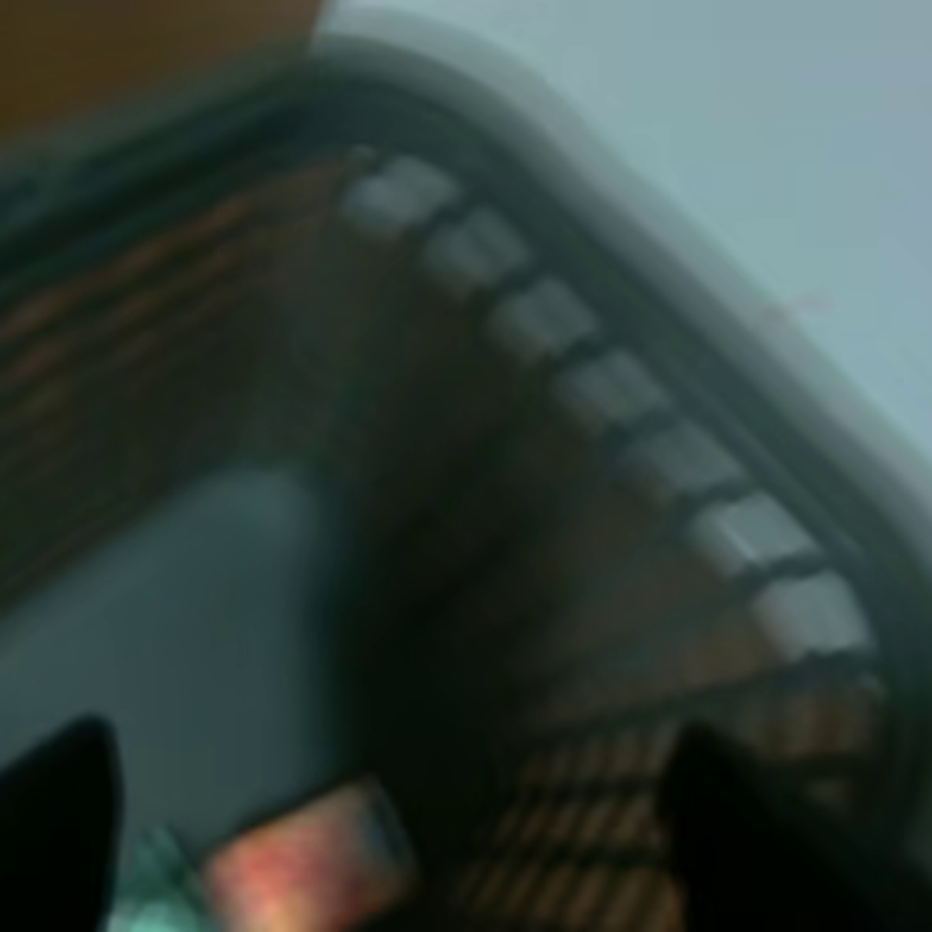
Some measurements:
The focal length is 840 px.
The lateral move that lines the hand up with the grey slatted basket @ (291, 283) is 4 centimetres to the left.
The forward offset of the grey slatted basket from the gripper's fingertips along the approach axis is 27 centimetres.
